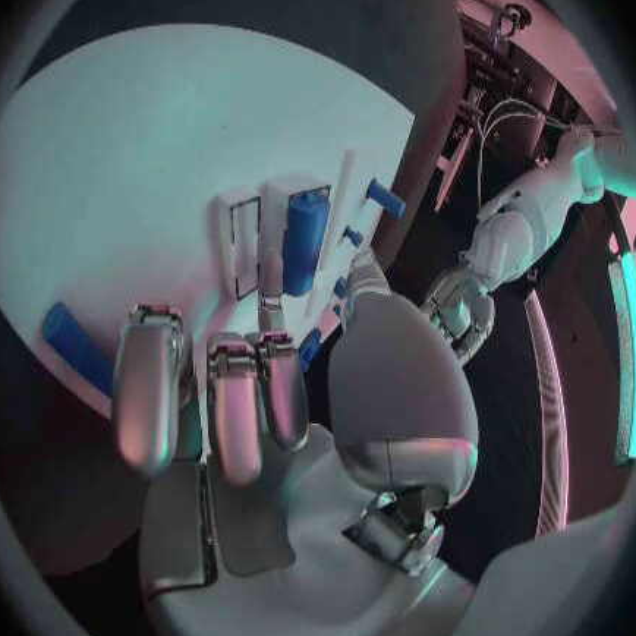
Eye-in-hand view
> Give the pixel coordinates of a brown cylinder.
Not in frame
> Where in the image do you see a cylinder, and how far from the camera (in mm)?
(305,236), 112 mm
